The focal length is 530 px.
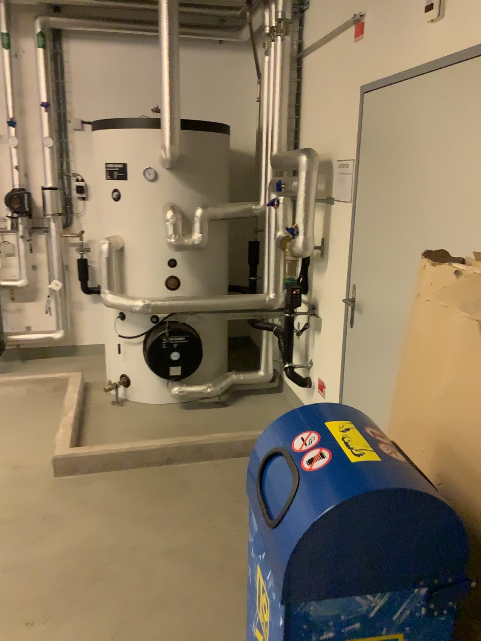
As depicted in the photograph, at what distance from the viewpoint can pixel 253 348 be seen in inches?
188

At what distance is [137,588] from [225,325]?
2.21m

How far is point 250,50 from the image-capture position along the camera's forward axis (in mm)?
4543

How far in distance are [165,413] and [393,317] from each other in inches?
78.3

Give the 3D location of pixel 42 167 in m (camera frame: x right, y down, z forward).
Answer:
(-1.57, -1.16, 4.25)

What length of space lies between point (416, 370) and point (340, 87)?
6.15 feet

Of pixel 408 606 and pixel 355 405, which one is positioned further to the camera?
pixel 355 405

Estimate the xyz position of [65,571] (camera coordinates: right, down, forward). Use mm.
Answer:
(-729, 1077, 2232)

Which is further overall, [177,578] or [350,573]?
[177,578]

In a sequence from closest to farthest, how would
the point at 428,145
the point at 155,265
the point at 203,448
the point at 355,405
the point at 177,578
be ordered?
the point at 428,145
the point at 177,578
the point at 355,405
the point at 203,448
the point at 155,265

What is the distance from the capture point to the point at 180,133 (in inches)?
139

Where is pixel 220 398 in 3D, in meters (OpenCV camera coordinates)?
(-0.14, 0.63, 3.95)

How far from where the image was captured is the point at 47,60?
4070mm

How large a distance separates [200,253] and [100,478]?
164 cm

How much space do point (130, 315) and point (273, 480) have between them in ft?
9.20

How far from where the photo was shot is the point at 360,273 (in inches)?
105

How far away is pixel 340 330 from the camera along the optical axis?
2.95 metres

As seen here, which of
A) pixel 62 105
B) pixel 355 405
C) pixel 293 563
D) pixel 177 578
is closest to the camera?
pixel 293 563

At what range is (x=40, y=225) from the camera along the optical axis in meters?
4.36

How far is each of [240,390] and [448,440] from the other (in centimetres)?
279

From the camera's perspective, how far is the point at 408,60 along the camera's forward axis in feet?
6.98

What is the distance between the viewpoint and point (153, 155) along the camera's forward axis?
342 cm

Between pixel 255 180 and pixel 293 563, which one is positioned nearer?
pixel 293 563
